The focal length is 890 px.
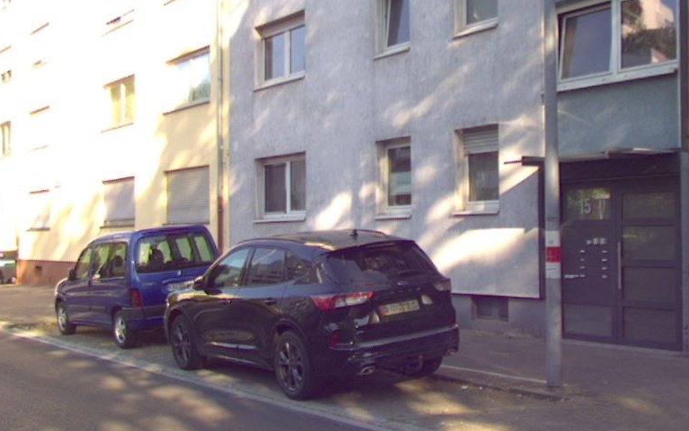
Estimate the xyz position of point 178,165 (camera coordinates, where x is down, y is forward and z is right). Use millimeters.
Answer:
(-1198, 22041, -4086)

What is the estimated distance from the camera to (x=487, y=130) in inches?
543

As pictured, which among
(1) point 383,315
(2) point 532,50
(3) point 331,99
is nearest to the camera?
(1) point 383,315

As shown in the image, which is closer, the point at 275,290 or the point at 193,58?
the point at 275,290

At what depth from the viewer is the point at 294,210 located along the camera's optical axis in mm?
18428

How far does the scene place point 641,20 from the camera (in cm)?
1438

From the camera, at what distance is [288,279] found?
9.28 m

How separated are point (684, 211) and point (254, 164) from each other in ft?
33.2

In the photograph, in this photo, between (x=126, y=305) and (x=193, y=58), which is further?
(x=193, y=58)

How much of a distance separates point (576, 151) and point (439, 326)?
4.43 metres

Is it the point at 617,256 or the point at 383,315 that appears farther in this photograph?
the point at 617,256

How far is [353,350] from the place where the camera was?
336 inches

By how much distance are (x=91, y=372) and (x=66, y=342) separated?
3.63 meters

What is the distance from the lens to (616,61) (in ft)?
39.3

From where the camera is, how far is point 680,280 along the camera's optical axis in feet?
36.6

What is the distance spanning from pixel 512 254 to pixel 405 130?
10.3 feet

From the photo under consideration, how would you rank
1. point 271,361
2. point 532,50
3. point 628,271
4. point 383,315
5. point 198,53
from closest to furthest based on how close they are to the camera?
point 383,315
point 271,361
point 628,271
point 532,50
point 198,53

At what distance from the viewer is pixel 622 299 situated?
11.9 meters

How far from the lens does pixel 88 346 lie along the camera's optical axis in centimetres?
1435

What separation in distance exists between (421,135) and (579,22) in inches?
124

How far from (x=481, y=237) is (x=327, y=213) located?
4035 millimetres

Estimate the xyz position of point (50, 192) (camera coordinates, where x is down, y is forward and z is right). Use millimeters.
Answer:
(-737, 29558, -9698)

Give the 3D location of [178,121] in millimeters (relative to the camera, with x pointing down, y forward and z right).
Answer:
(-2264, 22129, -4095)
